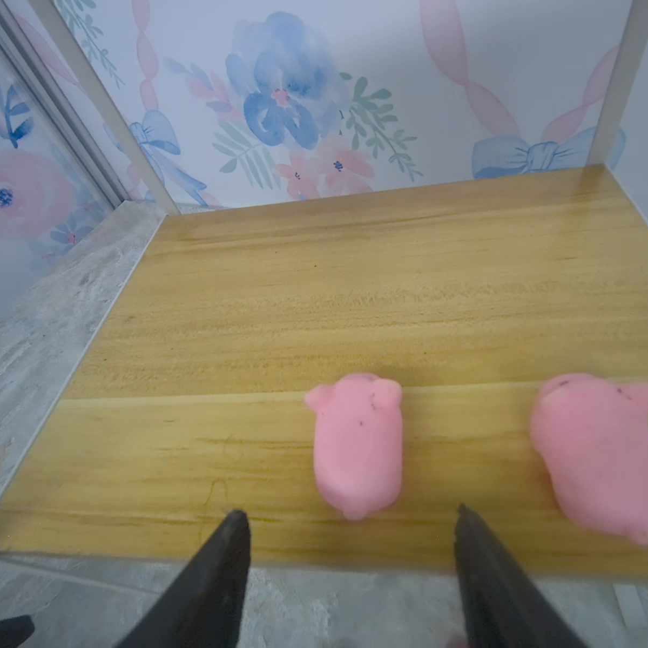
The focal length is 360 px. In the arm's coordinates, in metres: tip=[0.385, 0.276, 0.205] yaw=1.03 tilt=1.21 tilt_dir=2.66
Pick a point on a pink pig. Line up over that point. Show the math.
Pink pig: at (359, 428)
Where the gripper would land: (361, 556)
Error right in the picture ≈ 0.004 m
Error up in the picture ≈ 0.028 m
Picture right, in the arm's axes = (cos(yaw), sin(yaw)) = (cos(1.03), sin(1.03)) = (0.515, 0.857)
Picture up, in the arm's axes = (-sin(yaw), cos(yaw)) = (-0.857, 0.515)
Move = error right × picture right + error up × picture up = 0.004 × (0.515, 0.857) + 0.028 × (-0.857, 0.515) = (-0.022, 0.018) m
New position = tip + move = (0.385, 0.276) + (-0.022, 0.018) = (0.363, 0.294) m
Distance to move = √((-0.022)² + 0.018²) = 0.028 m
Lined up to begin with (within 0.02 m)? 0.028 ≥ 0.02, so no
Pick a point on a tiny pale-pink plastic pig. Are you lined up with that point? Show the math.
Tiny pale-pink plastic pig: at (593, 437)
Where the gripper would land: (361, 556)
Error right in the picture ≈ 0.069 m
Error up in the picture ≈ 0.019 m
Picture right, in the arm's axes = (cos(yaw), sin(yaw)) = (cos(1.03), sin(1.03)) = (0.515, 0.857)
Picture up, in the arm's axes = (-sin(yaw), cos(yaw)) = (-0.857, 0.515)
Move = error right × picture right + error up × picture up = 0.069 × (0.515, 0.857) + 0.019 × (-0.857, 0.515) = (0.019, 0.069) m
New position = tip + move = (0.385, 0.276) + (0.019, 0.069) = (0.404, 0.345) m
Distance to move = √(0.019² + 0.069²) = 0.072 m
Lined up (within 0.02 m)? 0.072 ≥ 0.02, so no
